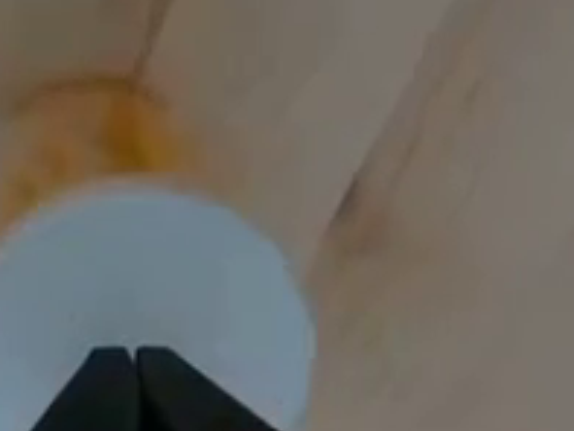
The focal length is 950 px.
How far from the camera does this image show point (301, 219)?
0.607ft

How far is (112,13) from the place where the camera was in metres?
0.160

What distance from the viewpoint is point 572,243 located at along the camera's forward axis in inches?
7.97

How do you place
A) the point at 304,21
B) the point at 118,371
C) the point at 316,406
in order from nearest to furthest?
the point at 118,371 → the point at 304,21 → the point at 316,406

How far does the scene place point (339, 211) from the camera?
186 mm

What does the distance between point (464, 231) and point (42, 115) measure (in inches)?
3.34

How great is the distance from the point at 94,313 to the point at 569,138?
11.6cm

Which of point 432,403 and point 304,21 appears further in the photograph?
point 432,403

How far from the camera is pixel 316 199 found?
184mm

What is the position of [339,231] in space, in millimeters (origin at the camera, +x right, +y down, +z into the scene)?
(9, 3, 188)

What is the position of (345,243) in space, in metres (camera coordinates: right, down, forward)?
(0.010, 0.005, 0.189)

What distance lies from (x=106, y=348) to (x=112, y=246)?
1.1cm

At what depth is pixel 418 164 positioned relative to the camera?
0.612ft

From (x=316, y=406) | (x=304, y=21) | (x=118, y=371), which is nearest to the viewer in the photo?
(x=118, y=371)

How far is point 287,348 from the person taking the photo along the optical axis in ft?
0.370

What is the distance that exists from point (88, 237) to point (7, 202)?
60 millimetres

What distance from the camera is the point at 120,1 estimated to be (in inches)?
6.28

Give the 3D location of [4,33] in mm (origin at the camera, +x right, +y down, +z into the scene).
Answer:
(-48, -31, 156)

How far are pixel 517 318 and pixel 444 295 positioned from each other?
0.017 meters

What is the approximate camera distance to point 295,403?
0.375ft

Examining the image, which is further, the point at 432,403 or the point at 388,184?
the point at 432,403
